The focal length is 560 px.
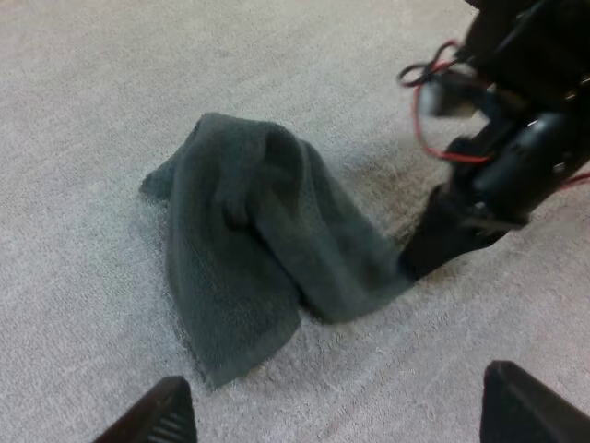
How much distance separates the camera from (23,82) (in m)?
0.485

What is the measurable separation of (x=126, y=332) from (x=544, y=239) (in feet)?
1.112

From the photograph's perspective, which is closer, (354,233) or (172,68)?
(354,233)

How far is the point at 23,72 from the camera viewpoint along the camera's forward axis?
1.611 ft

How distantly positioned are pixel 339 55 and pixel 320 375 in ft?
1.054

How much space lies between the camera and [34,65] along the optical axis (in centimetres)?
49.7

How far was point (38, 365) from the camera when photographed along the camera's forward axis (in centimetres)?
36.6

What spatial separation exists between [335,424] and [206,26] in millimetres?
392

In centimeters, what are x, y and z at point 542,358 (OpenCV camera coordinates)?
(17.4, 9.4, 41.7)

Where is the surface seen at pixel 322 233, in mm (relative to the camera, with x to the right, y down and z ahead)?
(12, 2, 425)

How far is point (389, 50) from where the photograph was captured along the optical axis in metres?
0.571

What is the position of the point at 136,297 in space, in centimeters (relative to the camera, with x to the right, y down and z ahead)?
(-12.0, 4.7, 39.9)

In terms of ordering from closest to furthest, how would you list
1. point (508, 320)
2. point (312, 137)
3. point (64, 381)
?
point (64, 381) → point (508, 320) → point (312, 137)

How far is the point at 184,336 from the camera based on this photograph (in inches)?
15.30

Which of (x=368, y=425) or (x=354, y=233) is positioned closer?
(x=368, y=425)

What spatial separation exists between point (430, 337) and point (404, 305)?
0.030 m

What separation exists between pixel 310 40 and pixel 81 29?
21.6 cm

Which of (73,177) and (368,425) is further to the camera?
(73,177)

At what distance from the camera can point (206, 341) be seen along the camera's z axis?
0.381m

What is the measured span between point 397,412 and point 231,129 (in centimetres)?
22.8

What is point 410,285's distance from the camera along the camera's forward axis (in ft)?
1.414

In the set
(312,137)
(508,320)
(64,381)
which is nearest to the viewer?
(64,381)

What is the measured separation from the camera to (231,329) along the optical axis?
0.384 metres
